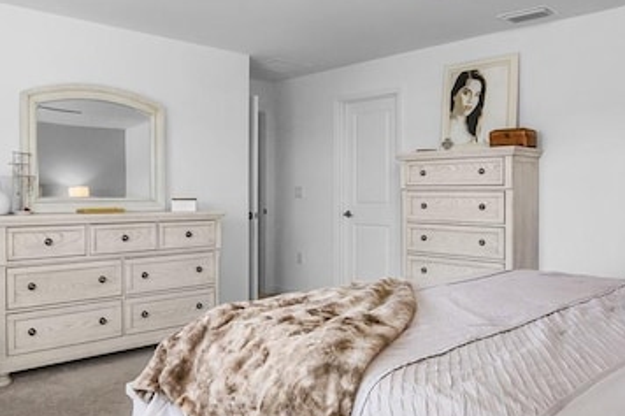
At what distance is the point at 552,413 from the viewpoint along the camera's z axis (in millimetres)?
1032

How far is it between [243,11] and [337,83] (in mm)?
1992

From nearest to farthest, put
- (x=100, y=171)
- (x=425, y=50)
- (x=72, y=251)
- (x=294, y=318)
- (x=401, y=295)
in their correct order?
(x=294, y=318), (x=401, y=295), (x=72, y=251), (x=100, y=171), (x=425, y=50)

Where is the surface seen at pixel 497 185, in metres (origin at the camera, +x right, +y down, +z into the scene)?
(1.29, -0.16, 4.06)

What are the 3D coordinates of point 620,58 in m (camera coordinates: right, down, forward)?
(2.07, -1.01, 3.91)

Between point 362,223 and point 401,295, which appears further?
point 362,223

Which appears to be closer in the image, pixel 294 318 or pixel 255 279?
pixel 294 318

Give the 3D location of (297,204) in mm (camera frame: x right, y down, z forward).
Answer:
(-166, -42, 6182)

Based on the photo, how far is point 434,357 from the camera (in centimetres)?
135

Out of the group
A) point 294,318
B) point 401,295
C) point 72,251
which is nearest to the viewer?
point 294,318

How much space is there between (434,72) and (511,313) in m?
3.44

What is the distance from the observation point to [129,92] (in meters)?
4.31

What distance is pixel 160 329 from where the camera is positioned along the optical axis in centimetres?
398

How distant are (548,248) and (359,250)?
187 cm

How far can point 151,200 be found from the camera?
14.5ft

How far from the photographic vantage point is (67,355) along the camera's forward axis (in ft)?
11.5

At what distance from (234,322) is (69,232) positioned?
2.28 metres

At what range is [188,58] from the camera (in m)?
4.68

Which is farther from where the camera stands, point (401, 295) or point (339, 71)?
point (339, 71)

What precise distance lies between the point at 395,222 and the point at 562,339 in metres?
3.81

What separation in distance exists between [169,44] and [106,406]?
2.83 metres

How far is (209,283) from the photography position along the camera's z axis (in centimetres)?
425

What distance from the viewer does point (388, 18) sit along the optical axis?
4094mm
